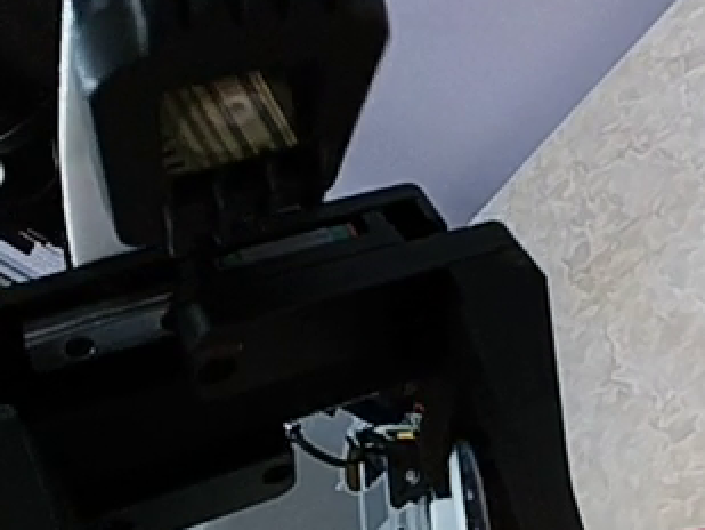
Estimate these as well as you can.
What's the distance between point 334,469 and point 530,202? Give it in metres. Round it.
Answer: Approx. 0.31 metres.
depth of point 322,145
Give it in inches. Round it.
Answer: Approx. 4 inches.
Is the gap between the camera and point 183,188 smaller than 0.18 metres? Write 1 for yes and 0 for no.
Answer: 1
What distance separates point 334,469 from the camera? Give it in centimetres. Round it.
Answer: Approx. 72 centimetres.
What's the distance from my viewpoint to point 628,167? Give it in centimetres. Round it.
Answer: Approx. 58 centimetres.
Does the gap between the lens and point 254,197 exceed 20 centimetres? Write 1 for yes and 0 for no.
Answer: 0
